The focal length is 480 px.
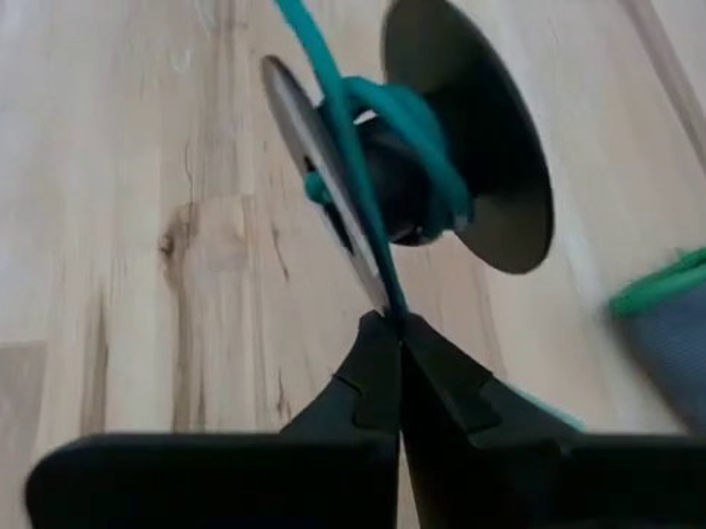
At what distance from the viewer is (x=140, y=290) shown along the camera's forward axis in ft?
0.651

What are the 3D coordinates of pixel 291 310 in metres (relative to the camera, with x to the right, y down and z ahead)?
(-0.025, 0.019, 0.196)

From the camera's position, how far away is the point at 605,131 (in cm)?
22.9

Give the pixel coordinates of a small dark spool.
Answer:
(446, 140)

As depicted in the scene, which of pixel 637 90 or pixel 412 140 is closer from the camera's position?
pixel 412 140

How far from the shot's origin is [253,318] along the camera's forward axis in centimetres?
19.5

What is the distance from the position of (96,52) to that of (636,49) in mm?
282

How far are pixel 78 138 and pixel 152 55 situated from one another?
0.193 feet

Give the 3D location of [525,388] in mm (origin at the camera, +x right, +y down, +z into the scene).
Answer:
(67, 48, 186)

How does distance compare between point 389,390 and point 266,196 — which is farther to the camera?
point 266,196

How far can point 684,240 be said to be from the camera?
0.209m

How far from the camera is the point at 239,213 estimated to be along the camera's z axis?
21.1cm

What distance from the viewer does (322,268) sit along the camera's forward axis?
20.2 cm

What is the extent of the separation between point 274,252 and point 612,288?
0.144 meters

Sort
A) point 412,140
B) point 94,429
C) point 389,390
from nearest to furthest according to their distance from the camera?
point 389,390, point 412,140, point 94,429

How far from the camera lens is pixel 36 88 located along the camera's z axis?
23.5cm

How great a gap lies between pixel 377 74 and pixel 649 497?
0.234 m

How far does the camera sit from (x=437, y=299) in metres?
0.198
